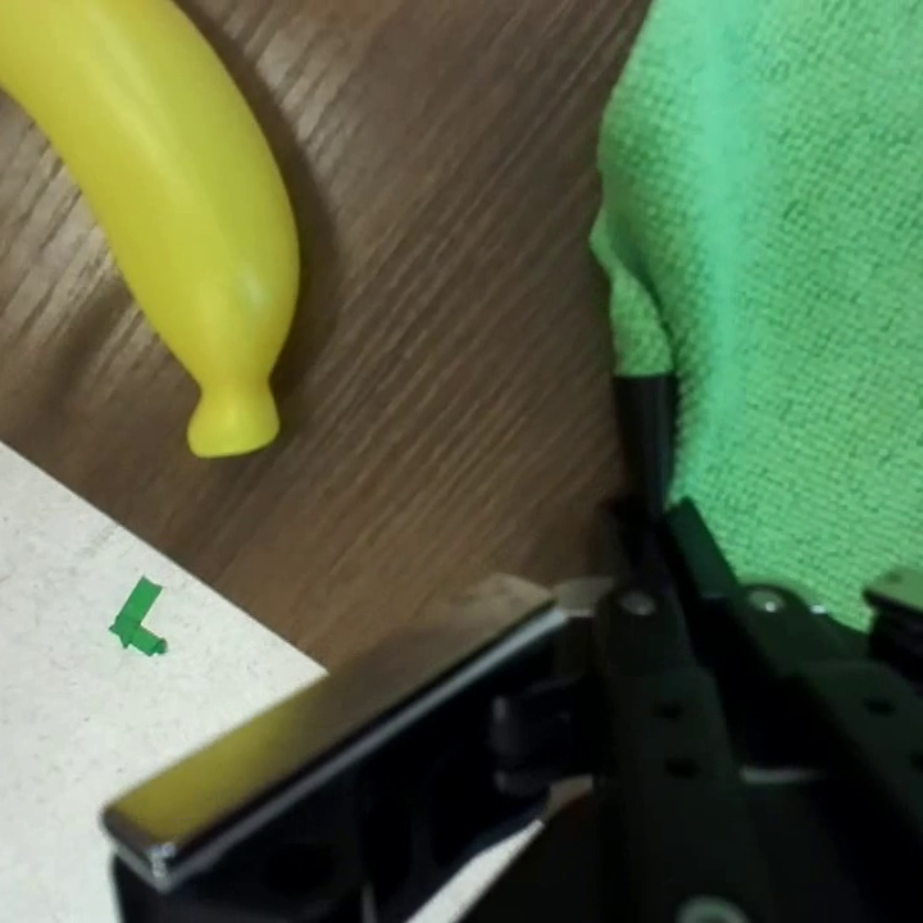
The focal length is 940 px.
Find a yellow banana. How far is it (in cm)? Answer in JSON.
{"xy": [192, 219], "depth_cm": 15.3}
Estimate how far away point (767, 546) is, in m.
0.183
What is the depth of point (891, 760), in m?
0.090
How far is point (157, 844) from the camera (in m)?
0.082
